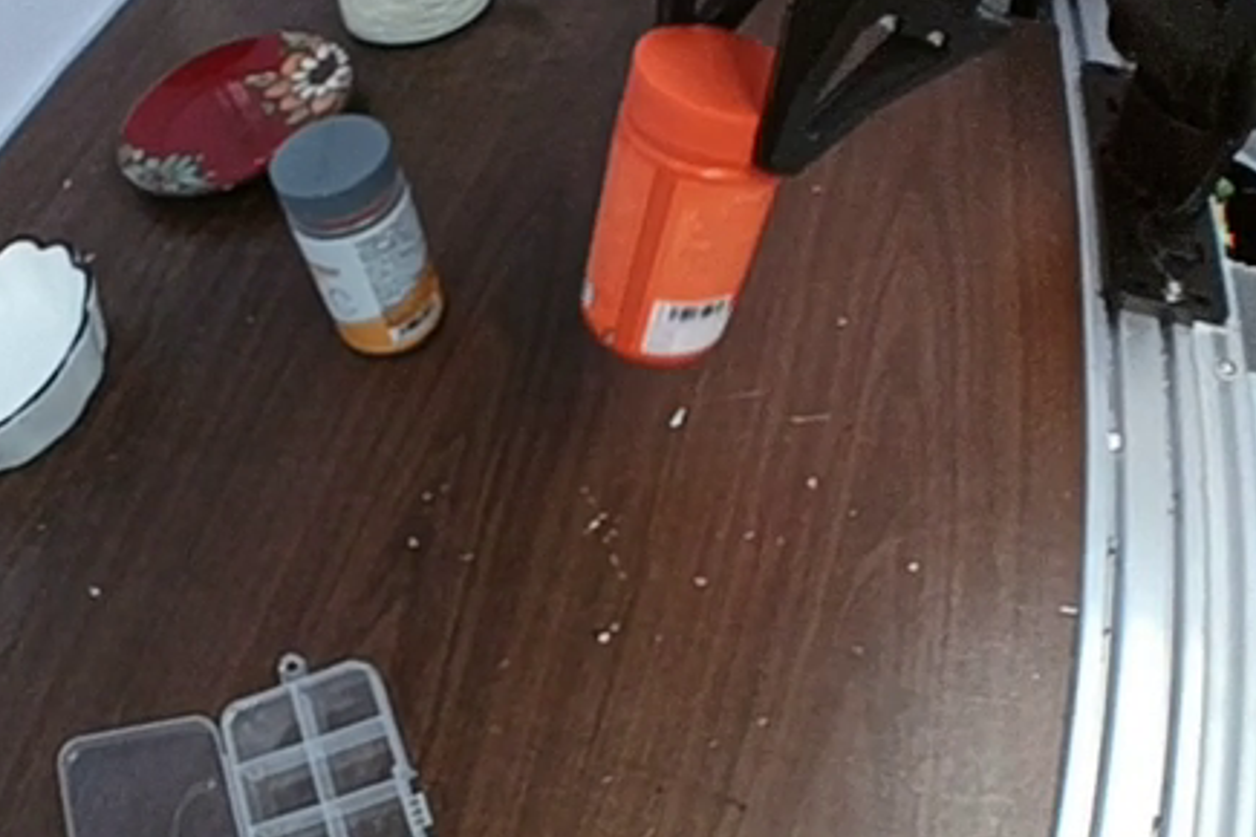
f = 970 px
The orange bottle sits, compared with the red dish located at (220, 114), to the right in the photo.
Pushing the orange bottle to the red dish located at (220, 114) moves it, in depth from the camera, farther
